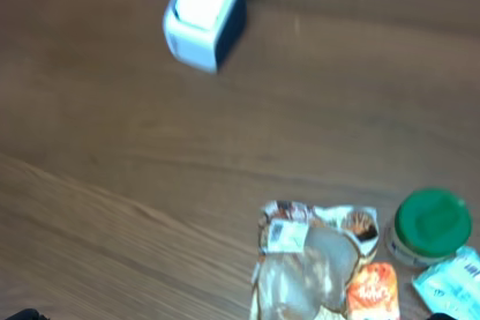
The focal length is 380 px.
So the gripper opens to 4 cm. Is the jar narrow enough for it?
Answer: No
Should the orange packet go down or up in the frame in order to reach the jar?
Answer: Up
